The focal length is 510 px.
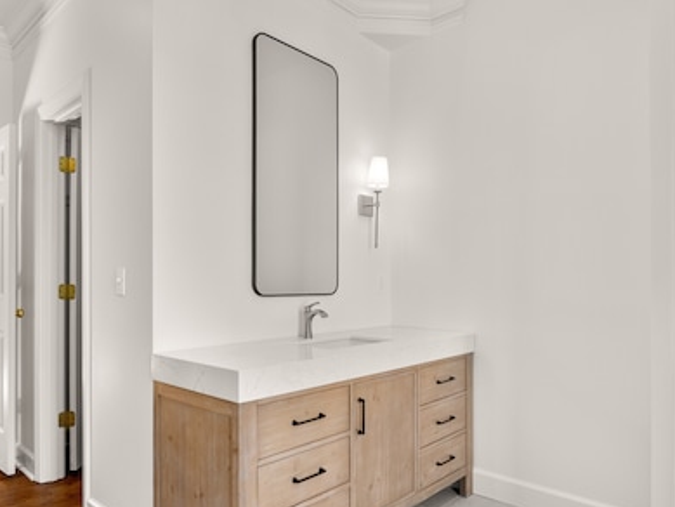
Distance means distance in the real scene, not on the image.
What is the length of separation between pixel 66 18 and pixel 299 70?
50.9 inches

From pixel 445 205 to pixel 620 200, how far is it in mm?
941

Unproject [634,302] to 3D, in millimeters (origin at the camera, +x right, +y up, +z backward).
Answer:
(1370, -232, -2311)

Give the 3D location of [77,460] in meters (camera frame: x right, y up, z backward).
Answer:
(-1.66, -1.33, -3.19)

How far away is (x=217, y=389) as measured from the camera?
5.72 ft

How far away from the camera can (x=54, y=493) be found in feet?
9.30

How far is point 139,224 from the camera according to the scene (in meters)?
2.16

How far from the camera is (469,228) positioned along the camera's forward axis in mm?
2905

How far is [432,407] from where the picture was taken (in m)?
2.53

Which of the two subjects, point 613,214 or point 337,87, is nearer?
point 613,214

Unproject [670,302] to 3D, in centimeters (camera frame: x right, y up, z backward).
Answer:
(108, -16, -162)

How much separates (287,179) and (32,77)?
6.19 ft

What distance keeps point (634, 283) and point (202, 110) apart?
2.10 meters

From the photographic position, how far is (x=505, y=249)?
2.75 m

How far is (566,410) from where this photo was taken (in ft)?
8.21

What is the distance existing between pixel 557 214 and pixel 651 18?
1.02 m

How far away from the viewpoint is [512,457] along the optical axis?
2667 millimetres

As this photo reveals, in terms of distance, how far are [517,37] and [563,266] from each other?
48.8 inches

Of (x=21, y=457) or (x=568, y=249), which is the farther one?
(x=21, y=457)

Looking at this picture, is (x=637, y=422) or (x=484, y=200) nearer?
(x=637, y=422)

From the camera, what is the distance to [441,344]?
2599 mm
